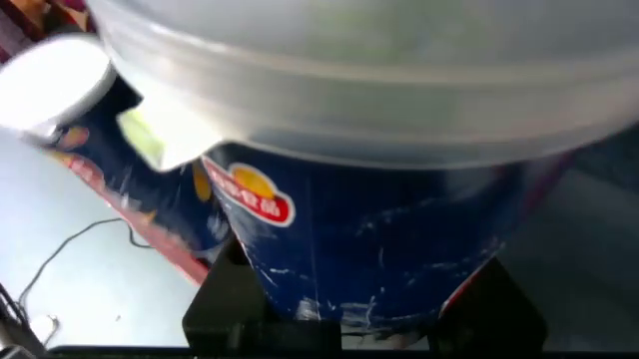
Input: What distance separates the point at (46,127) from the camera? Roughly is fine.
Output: I'd say 6 inches.
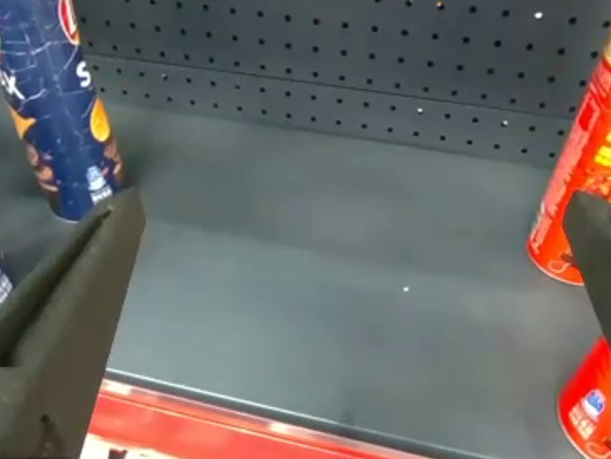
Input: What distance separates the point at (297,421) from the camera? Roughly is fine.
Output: I'd say 13 inches.
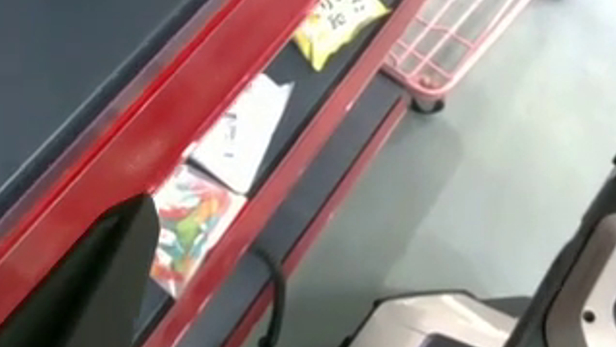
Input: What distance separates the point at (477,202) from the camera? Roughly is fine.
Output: I'd say 53 inches.
